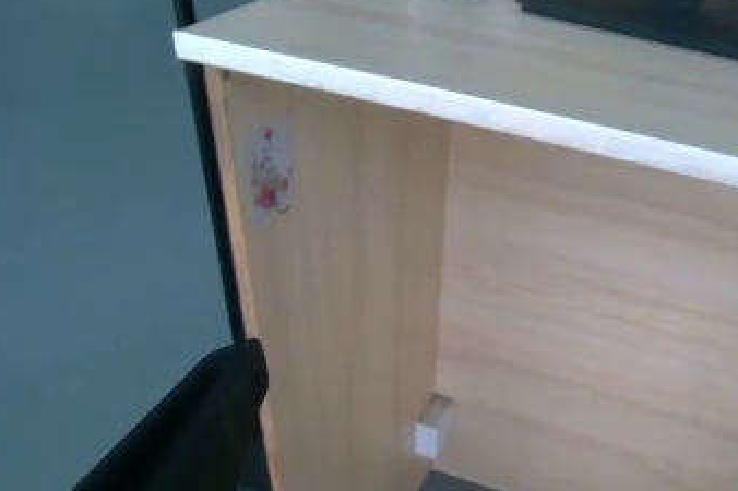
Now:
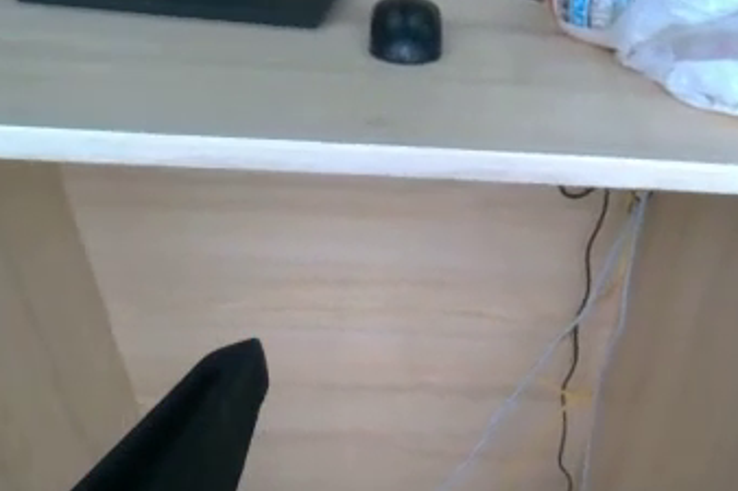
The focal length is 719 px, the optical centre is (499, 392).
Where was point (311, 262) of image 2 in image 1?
[636, 278]
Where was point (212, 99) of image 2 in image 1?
[706, 119]
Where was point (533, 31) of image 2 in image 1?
out of view
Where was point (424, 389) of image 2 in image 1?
[699, 424]
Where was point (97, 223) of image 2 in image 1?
[463, 203]
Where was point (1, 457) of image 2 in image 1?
[349, 383]
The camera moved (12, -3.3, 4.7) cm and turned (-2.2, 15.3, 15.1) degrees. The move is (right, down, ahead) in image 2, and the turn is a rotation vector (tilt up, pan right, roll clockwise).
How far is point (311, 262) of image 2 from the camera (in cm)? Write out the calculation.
Match in image 1: (636, 278)
Lens distortion: small
Corrected for the turn = (636, 278) rotated by (2.2, -15.3, -15.1) degrees = (407, 244)
Parallax in x = 407 − 311 = 96 px
Pixels from centre = 407 − 499 = -92 px
Depth = (focal length × move right − pixels from centre × move ahead) / parallax = (719 × 12 − (-92) × 4.7) / 96 = (8628 − (-432.4)) / 96 = 9060.4 / 96 = 94.4 cm
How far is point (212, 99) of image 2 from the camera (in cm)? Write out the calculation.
Match in image 1: (706, 119)
Lens distortion: small
Corrected for the turn = (706, 119) rotated by (2.2, -15.3, -15.1) degrees = (432, 76)
Parallax in x = 432 − 212 = 220 px
Pixels from centre = 432 − 499 = -67 px
Depth = (focal length × move right − pixels from centre × move ahead) / parallax = (719 × 12 − (-67) × 4.7) / 220 = (8628 − (-314.9)) / 220 = 8942.9 / 220 = 40.6 cm
